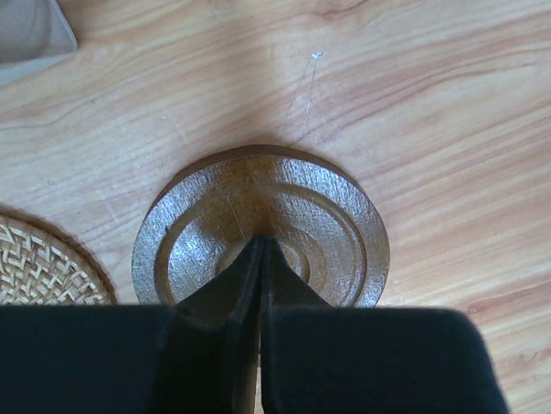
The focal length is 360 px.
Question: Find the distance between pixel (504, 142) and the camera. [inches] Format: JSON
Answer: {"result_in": 5.7}

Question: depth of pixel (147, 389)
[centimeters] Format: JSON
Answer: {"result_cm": 2.9}

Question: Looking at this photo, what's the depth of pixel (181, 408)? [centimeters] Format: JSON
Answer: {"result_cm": 3.8}

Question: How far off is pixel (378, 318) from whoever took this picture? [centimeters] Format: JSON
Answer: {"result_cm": 3.3}

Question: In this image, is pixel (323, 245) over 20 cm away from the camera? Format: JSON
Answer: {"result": false}

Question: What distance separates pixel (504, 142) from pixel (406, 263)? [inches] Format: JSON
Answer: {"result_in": 2.7}

